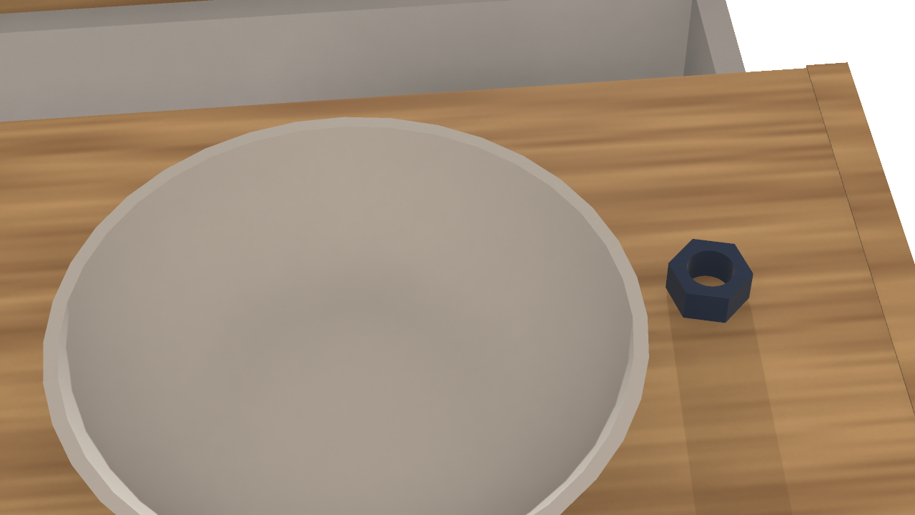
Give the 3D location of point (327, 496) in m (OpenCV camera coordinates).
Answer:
(-0.026, 0.048, 0.380)

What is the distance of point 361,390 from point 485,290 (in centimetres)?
3.7

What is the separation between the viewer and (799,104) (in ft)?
1.506

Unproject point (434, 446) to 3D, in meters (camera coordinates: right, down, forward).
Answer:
(-0.005, 0.039, 0.387)

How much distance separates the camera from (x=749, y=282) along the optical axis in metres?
0.413

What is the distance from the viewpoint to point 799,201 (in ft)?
1.436

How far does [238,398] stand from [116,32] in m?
0.160

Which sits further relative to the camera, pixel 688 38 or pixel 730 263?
pixel 688 38

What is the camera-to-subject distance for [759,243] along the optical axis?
0.429 metres

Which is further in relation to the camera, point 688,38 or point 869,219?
point 688,38

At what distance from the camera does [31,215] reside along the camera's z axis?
436 millimetres

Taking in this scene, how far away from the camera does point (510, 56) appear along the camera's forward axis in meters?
0.539

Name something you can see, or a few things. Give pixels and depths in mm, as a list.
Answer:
- nut [711, 265]: 420 mm

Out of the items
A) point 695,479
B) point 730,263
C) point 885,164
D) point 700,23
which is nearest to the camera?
point 695,479

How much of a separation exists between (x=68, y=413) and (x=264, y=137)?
0.082 m

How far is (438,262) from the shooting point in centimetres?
41.8

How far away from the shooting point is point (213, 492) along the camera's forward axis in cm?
37.8
